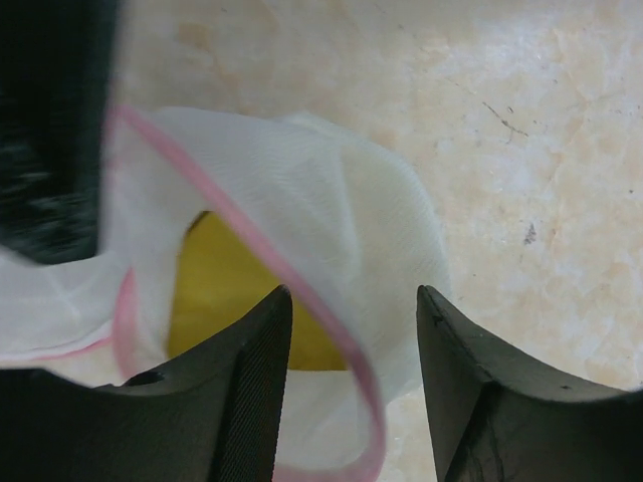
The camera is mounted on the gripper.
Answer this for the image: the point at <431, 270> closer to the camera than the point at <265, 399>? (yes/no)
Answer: no
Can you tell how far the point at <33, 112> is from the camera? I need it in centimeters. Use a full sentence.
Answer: Measured from the camera, the point at <33, 112> is 6.8 cm away.
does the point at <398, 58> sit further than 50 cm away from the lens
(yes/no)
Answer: no
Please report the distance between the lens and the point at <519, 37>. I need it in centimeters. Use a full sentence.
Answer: The estimated depth of the point at <519, 37> from the camera is 23.6 cm.
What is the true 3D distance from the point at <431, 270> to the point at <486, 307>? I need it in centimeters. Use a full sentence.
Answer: The Euclidean distance from the point at <431, 270> to the point at <486, 307> measures 4.3 cm.
